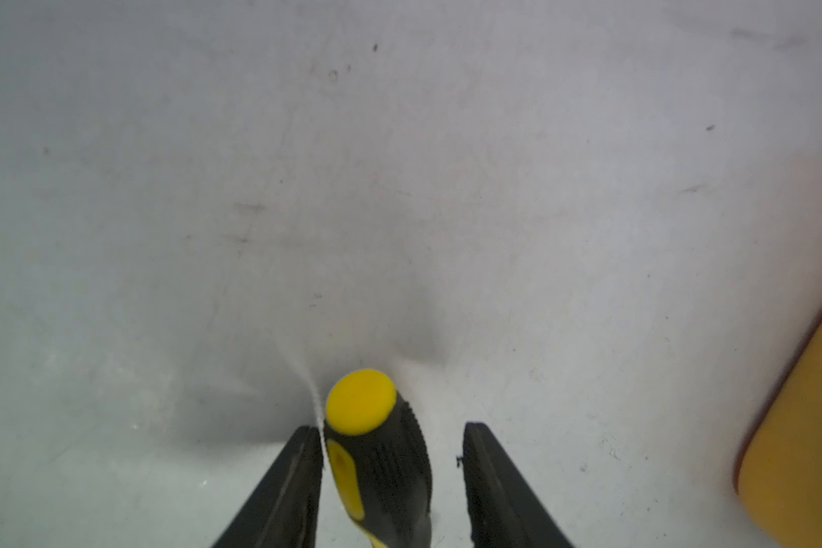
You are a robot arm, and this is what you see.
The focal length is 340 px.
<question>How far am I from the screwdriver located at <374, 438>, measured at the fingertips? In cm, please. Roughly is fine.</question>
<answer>2</answer>
